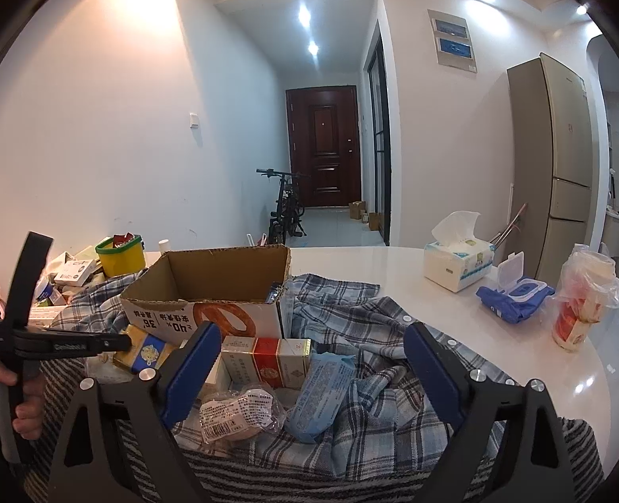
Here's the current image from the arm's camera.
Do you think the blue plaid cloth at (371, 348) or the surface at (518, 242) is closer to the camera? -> the blue plaid cloth at (371, 348)
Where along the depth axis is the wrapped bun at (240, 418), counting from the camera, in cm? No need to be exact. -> approx. 15cm
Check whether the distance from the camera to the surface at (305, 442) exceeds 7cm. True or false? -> true
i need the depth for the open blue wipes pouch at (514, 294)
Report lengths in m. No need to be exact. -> approx. 0.29m
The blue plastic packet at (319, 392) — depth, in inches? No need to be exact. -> approx. 7in
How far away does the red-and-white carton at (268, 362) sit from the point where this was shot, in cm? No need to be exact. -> approx. 21cm
